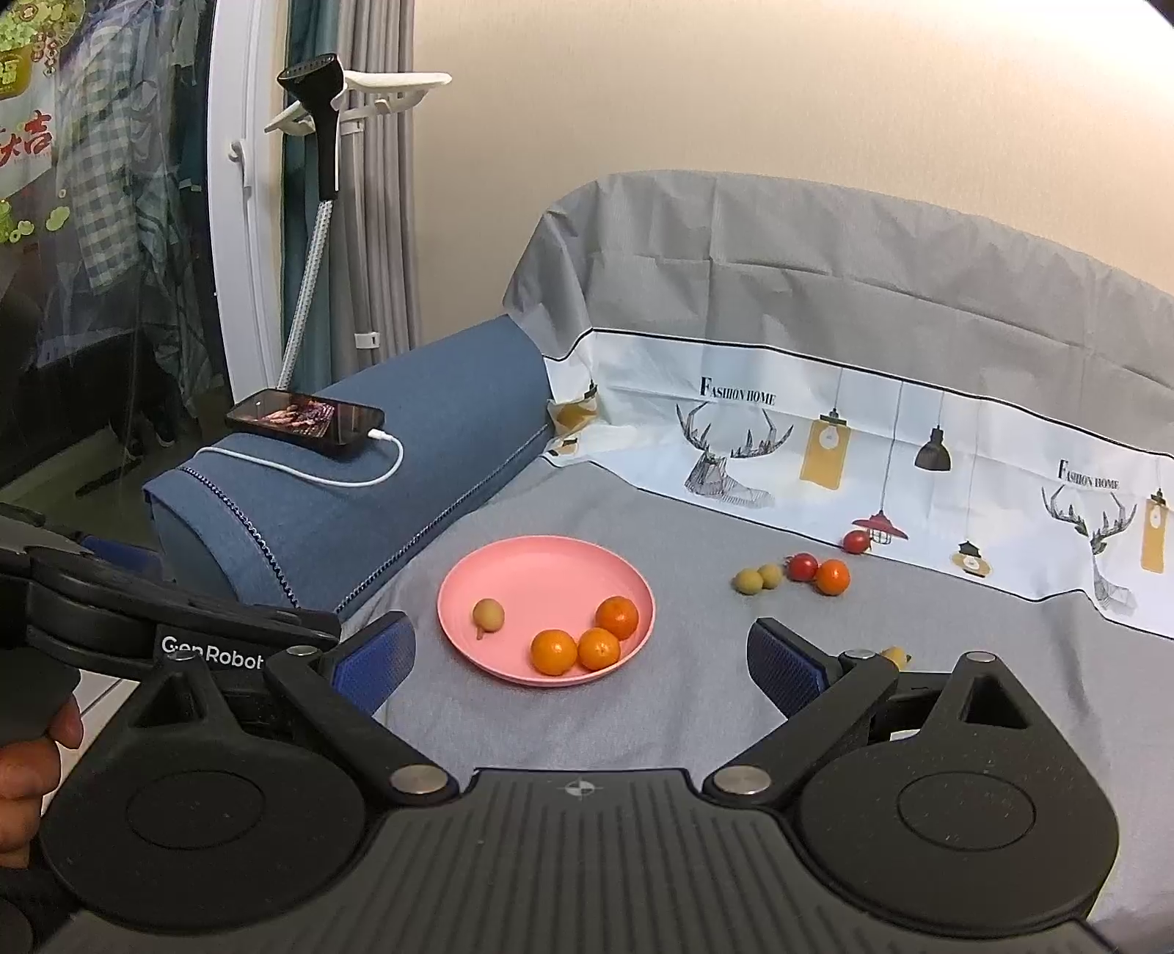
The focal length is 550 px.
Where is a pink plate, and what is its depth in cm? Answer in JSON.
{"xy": [548, 581], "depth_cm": 53.8}
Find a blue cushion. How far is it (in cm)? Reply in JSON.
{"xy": [467, 398], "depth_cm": 63.4}
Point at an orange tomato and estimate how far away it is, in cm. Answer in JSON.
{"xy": [617, 614], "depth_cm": 47.4}
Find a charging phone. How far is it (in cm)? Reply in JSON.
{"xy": [323, 425], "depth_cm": 46.1}
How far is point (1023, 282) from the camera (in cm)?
58.3
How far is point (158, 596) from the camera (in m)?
0.103
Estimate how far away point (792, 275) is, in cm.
70.8
